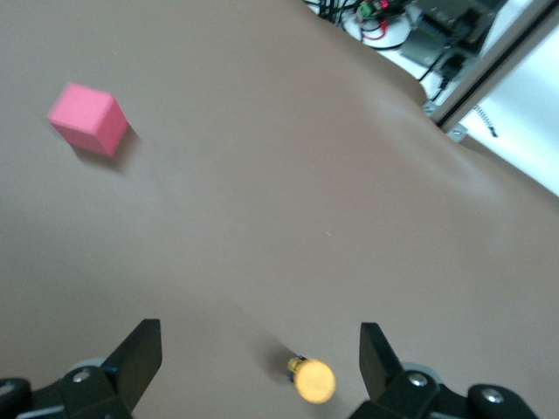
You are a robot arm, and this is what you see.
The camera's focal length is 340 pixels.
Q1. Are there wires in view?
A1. Yes, there are wires near the top of the photo.

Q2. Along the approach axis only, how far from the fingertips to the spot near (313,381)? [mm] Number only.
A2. 149

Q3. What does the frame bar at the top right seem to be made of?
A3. It seems to be made of metal.

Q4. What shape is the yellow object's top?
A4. Round

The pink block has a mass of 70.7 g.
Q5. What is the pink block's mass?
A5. 70.7 g

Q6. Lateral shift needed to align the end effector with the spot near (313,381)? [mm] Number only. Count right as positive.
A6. 40

